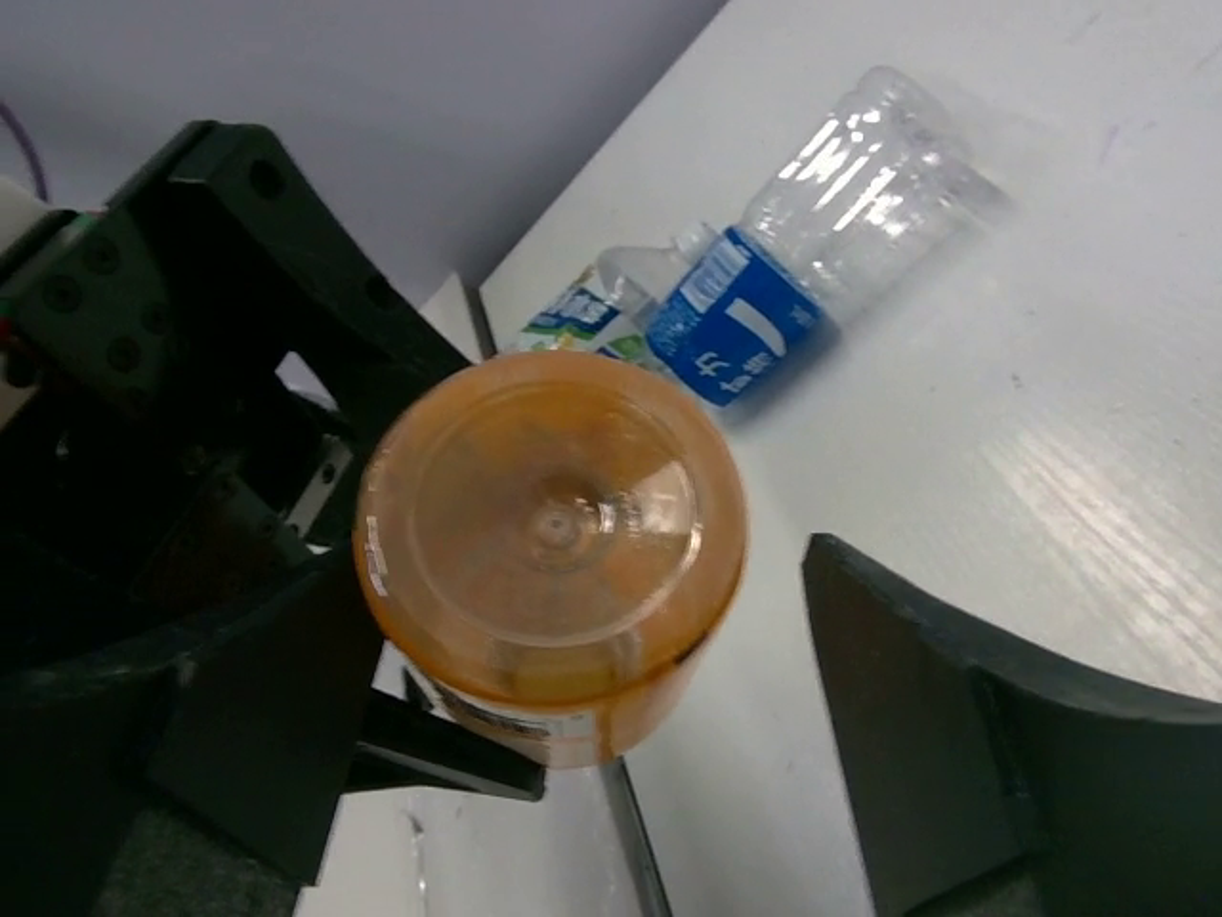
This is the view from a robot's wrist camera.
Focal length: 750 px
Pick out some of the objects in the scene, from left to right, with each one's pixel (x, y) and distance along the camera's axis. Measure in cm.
clear plastic bottle: [608, 310]; 41.0 cm
clear plastic bottle: [886, 178]; 38.3 cm

